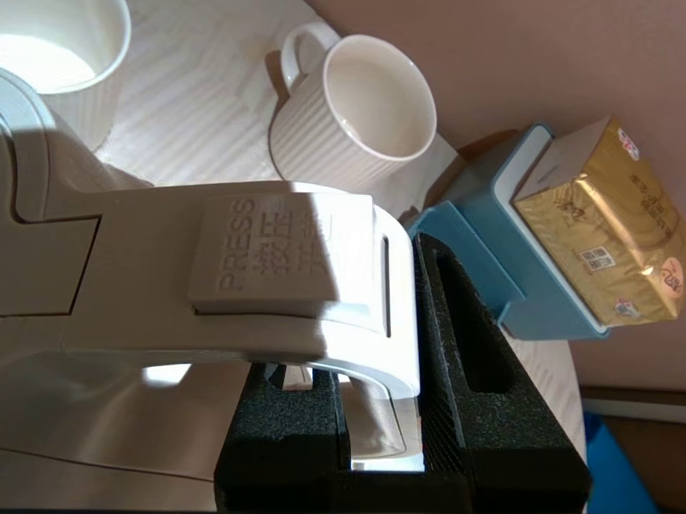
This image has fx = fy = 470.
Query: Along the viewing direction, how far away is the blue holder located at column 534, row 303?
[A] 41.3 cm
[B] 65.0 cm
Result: [A]
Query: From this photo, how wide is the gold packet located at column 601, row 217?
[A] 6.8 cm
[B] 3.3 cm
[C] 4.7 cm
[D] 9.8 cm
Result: [D]
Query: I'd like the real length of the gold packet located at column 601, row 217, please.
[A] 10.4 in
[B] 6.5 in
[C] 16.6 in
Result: [B]
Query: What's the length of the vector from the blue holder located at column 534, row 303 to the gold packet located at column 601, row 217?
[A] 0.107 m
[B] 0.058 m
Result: [A]
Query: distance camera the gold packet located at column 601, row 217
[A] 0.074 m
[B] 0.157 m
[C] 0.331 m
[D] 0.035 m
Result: [C]
